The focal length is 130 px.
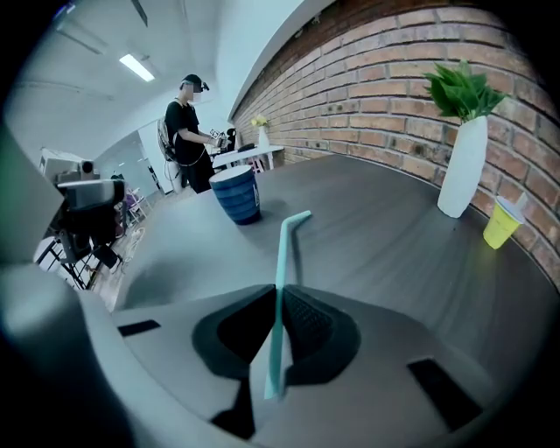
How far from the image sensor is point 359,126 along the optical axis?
418mm

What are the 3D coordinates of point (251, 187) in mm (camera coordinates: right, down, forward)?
(-48, -53, 213)

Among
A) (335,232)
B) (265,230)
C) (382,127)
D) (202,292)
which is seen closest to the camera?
(202,292)

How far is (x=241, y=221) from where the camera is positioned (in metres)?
0.242

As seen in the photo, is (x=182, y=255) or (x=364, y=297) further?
(x=182, y=255)

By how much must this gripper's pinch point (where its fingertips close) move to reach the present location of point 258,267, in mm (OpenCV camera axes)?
(-22, 11, 63)

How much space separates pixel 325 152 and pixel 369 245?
65.7 cm

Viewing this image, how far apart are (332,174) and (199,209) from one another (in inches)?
16.17

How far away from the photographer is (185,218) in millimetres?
316

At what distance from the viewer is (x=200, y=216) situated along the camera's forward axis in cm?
30.8

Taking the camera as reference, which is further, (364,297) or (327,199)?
(327,199)

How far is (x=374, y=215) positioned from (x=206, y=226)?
1.103 feet

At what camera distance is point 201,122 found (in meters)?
2.833

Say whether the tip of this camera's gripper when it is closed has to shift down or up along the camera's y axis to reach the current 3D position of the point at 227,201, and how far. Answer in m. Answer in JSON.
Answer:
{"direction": "up", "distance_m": 0.083}

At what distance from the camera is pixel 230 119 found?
9.318 feet

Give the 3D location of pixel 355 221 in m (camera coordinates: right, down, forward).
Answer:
(0.128, 0.004, 0.206)

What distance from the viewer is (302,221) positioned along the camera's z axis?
0.753 ft

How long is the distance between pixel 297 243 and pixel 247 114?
227.0 cm

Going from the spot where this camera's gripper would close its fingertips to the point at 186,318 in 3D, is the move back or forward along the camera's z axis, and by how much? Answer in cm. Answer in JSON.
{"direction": "back", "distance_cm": 6.1}

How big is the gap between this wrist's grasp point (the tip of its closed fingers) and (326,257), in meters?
0.089

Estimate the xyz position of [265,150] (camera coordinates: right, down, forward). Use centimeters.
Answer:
(-13.1, -62.1, 109.3)

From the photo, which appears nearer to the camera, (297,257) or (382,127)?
(297,257)

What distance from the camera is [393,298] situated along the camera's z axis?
103 millimetres

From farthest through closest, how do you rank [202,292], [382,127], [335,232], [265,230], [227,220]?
[382,127], [227,220], [265,230], [335,232], [202,292]

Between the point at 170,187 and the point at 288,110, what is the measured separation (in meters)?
4.201

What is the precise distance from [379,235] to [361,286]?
92 mm

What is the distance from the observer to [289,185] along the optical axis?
14.37 inches
